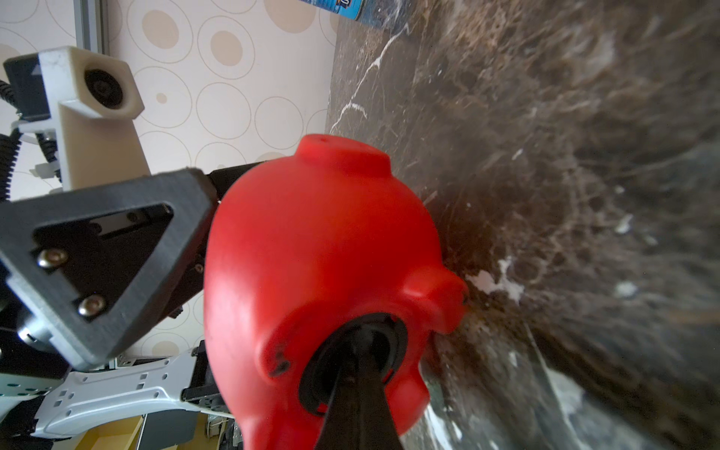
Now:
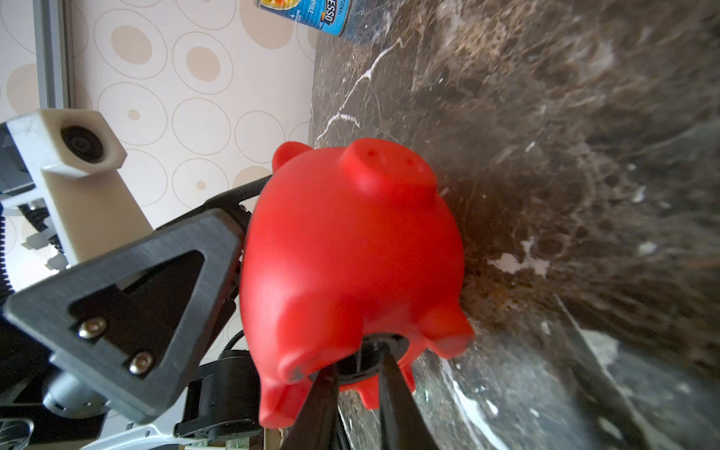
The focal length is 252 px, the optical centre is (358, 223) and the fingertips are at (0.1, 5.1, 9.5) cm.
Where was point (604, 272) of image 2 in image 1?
[578, 309]
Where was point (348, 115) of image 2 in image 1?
[358, 104]
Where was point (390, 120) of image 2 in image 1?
[392, 113]
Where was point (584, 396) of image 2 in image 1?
[542, 441]
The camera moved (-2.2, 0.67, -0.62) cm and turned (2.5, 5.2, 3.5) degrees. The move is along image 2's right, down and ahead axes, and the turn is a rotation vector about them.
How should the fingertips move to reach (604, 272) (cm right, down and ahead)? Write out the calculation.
In image 1: (578, 309)
Lens distortion: small
With the camera's turn undone = (578, 309) rotated by (-2.5, -5.2, -3.5) degrees = (548, 303)
Shift in x = 548 - 604 = -56 px
Pixels from centre = 548 - 358 = 190 px
Depth = (focal length * move right - pixels from centre * move ahead) / shift = (252 * (-2.2) - 190 * (-0.62)) / (-56) = (-554.4 - (-117.8)) / (-56) = -436.6 / (-56) = 7.8 cm
Right of the camera = (x - centre x) * depth / focal length = (604 - 358) * 7.8 / 252 = 7.6 cm
Down from the camera = (y - centre y) * depth / focal length = (272 - 223) * 7.8 / 252 = 1.5 cm
Offset = (right, down, depth) - fingertips = (7.6, 1.5, 7.8) - (0.1, 5.1, 9.5) = (7.5, -3.6, -1.7) cm
Would the fingertips close on that exact spot? no
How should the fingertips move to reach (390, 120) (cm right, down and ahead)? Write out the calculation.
In image 1: (392, 113)
Lens distortion: small
With the camera's turn undone = (392, 113) rotated by (-2.5, -5.2, -3.5) degrees = (362, 125)
Shift in x = 362 - 390 = -28 px
Pixels from centre = 362 - 358 = 4 px
Depth = (focal length * move right - pixels from centre * move ahead) / shift = (252 * (-2.2) - 4 * (-0.62)) / (-28) = (-554.4 - (-2.48)) / (-28) = -551.92 / (-28) = 19.7 cm
Right of the camera: about 2.5 cm
Down from the camera: about -7.5 cm
Offset = (right, down, depth) - fingertips = (2.5, -7.5, 19.7) - (0.1, 5.1, 9.5) = (2.4, -12.6, 10.2) cm
Would the fingertips close on that exact spot? no
